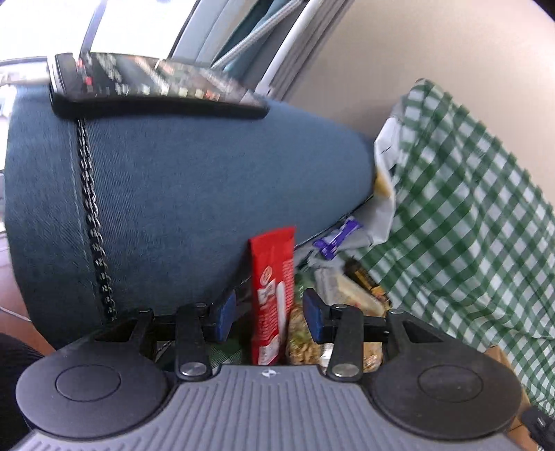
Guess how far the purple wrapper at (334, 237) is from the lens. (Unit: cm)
39.9 cm
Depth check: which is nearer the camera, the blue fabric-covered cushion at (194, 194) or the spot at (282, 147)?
The blue fabric-covered cushion at (194, 194)
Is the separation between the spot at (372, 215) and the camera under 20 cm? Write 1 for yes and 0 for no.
0
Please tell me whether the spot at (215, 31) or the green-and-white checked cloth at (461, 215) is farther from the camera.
The spot at (215, 31)
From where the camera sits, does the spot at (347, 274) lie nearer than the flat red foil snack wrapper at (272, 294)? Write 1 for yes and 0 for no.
0
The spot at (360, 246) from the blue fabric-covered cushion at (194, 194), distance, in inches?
14.5 in
